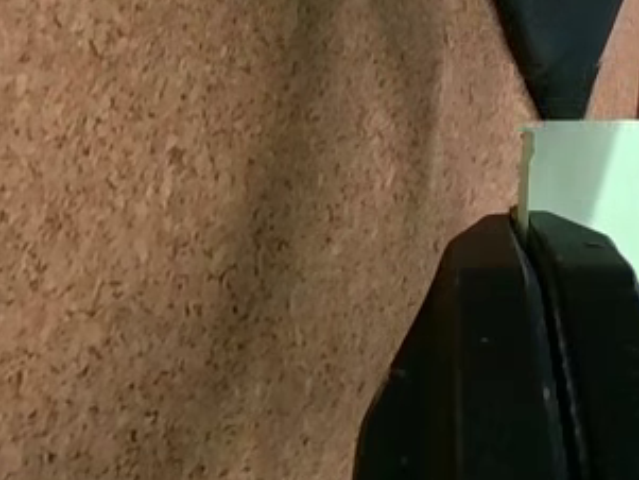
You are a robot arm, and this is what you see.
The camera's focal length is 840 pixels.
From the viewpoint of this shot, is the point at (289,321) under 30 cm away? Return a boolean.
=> True
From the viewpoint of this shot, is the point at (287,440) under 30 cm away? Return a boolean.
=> True
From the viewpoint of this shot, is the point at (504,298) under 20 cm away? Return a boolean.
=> True
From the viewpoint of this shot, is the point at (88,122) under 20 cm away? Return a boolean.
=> True
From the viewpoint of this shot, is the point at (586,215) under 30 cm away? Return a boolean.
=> True
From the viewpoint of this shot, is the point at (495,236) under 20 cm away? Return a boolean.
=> True
